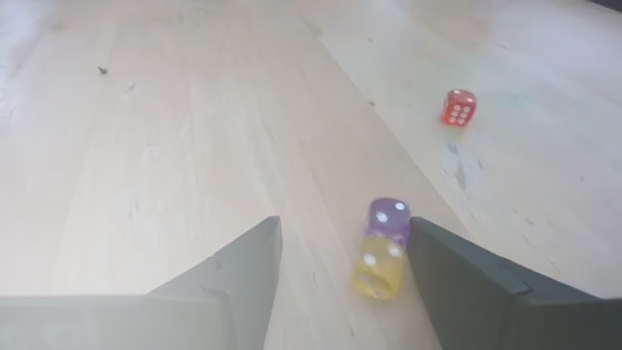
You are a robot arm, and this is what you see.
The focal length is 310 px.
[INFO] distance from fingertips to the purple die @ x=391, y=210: 1.8 cm
